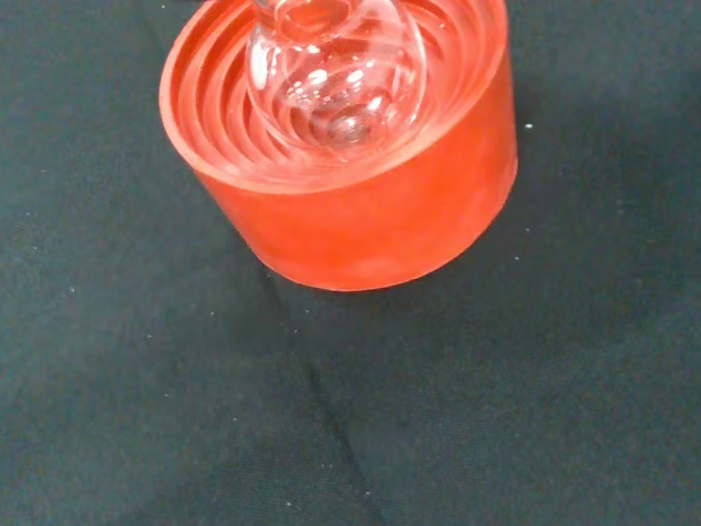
- distance from camera to the spot at pixel (370, 440): 18 cm
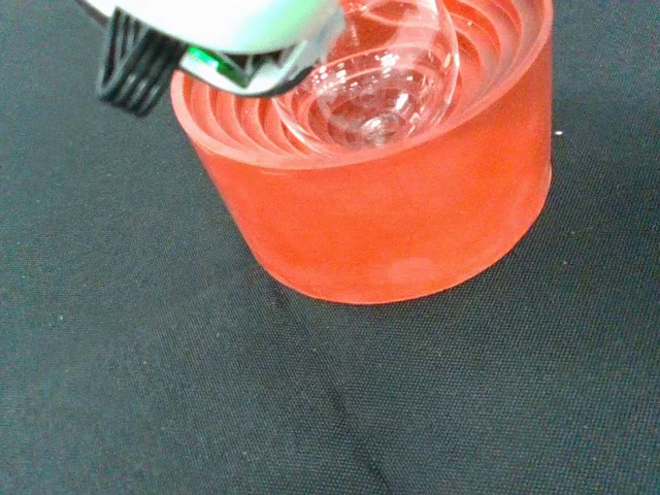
- distance from camera to the stand at (392, 217): 14 cm
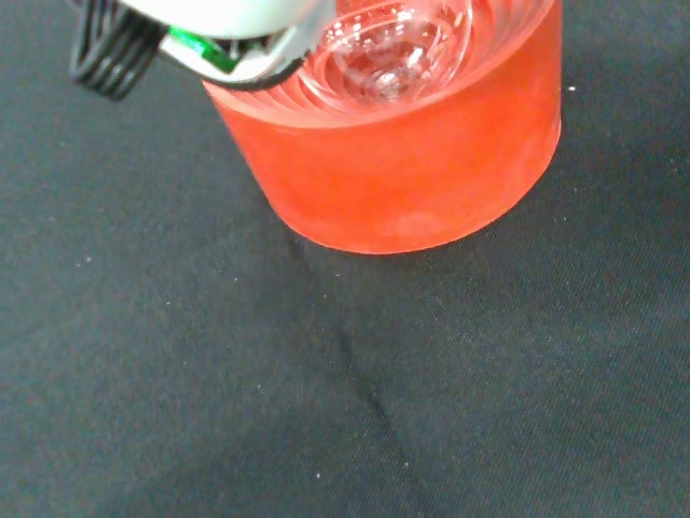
- distance from camera to the stand at (410, 162): 15 cm
